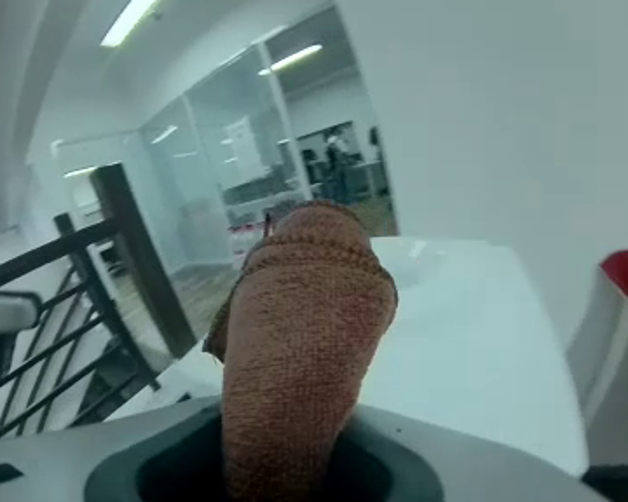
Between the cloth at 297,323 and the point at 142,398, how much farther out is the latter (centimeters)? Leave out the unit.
104

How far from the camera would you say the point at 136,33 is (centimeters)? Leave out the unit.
202

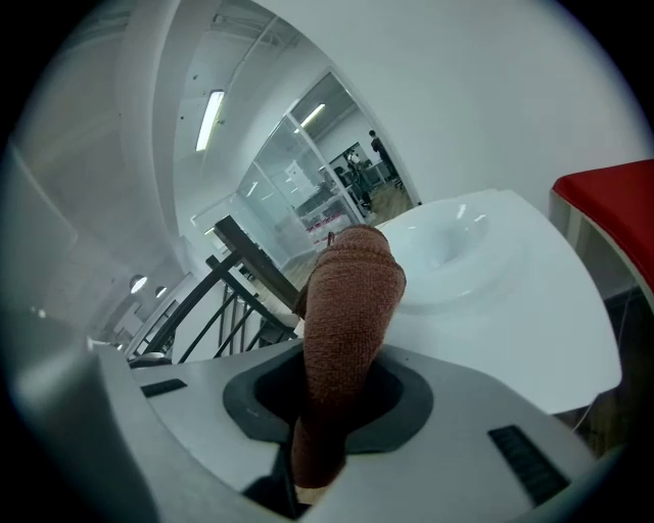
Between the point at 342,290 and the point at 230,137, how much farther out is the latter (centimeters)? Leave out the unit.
200

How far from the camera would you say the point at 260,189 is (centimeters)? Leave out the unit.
301

